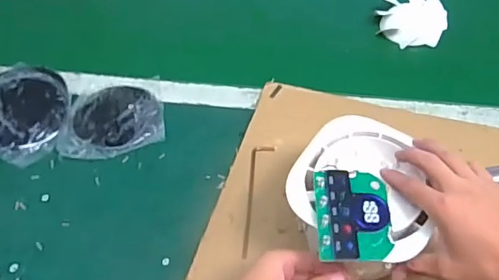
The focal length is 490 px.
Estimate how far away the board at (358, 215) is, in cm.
43.3
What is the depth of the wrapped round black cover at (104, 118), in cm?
62.7
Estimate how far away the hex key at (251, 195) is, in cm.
55.0
